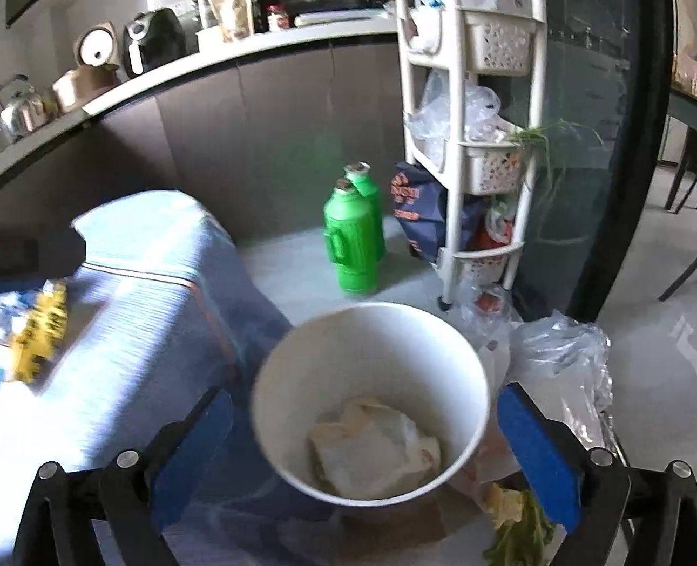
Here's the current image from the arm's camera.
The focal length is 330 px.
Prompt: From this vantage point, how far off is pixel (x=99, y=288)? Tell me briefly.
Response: In this image, the depth of pixel (x=99, y=288) is roughly 10.3 inches.

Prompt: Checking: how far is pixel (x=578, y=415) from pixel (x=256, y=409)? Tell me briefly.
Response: distance from pixel (x=578, y=415) to pixel (x=256, y=409) is roughly 19.6 inches

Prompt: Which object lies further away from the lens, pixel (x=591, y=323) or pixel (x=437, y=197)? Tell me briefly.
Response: Between pixel (x=591, y=323) and pixel (x=437, y=197), the object deeper in the scene is pixel (x=437, y=197).

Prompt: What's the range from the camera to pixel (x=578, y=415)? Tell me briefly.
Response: The distance between the lens and pixel (x=578, y=415) is 16.5 inches.

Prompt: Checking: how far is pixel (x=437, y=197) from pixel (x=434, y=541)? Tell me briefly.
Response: The direct distance between pixel (x=437, y=197) and pixel (x=434, y=541) works out to 29.4 inches.

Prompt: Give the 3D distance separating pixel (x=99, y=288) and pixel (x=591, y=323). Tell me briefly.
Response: Measured point to point, pixel (x=99, y=288) and pixel (x=591, y=323) are 33.3 inches apart.

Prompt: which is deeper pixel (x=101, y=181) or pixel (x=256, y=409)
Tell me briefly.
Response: Ranking pixel (x=101, y=181) and pixel (x=256, y=409) by depth, the farther comes out as pixel (x=101, y=181).

